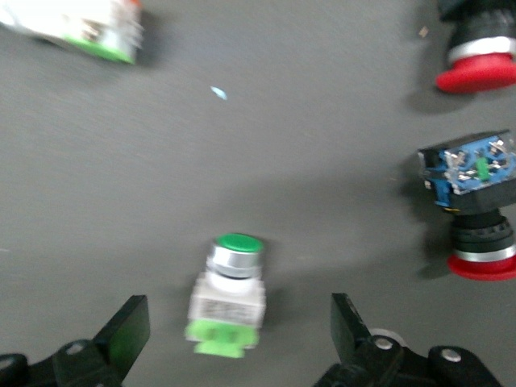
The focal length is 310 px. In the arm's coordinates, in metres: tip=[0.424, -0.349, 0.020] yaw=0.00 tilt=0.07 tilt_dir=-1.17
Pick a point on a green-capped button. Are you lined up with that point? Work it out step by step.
Green-capped button: at (227, 298)
Spot straight below the gripper: (240, 312)
Error right in the image: about -0.007 m
Error up in the image: about 0.008 m
Image right, in the arm's axes = (cos(yaw), sin(yaw)) = (cos(0.00), sin(0.00)) = (1.000, 0.000)
Image up, in the arm's axes = (-sin(yaw), cos(yaw)) = (0.000, 1.000)
Move = error right * image right + error up * image up = -0.007 * (1.000, 0.000) + 0.008 * (0.000, 1.000) = (-0.007, 0.008) m
New position = tip + move = (0.424, -0.349) + (-0.007, 0.008) = (0.417, -0.341) m
Distance to move = sqrt((-0.007)^2 + 0.008^2) = 0.011 m
Lined up (within 0.02 m)? 0.011 < 0.02, so yes
